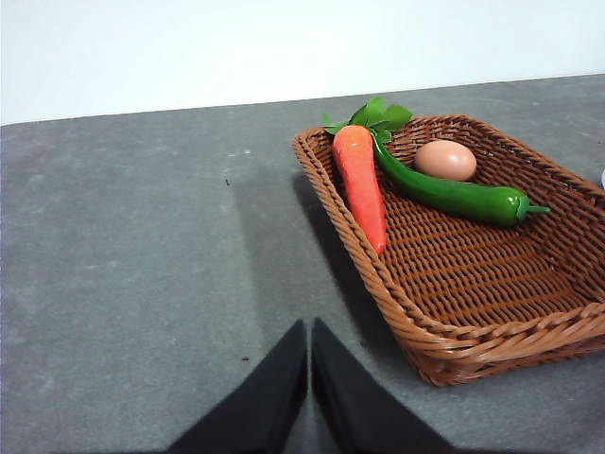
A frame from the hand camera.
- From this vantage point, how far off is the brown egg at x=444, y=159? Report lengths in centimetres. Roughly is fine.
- That's 42 cm.
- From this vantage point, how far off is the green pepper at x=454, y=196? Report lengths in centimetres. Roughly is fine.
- That's 37 cm.
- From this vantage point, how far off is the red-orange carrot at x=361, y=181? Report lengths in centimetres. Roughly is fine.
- That's 37 cm.
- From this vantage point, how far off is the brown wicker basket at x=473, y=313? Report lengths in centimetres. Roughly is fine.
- That's 29 cm.
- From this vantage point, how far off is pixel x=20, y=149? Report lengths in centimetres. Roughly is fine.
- That's 59 cm.
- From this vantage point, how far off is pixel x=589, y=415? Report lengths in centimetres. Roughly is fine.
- That's 23 cm.
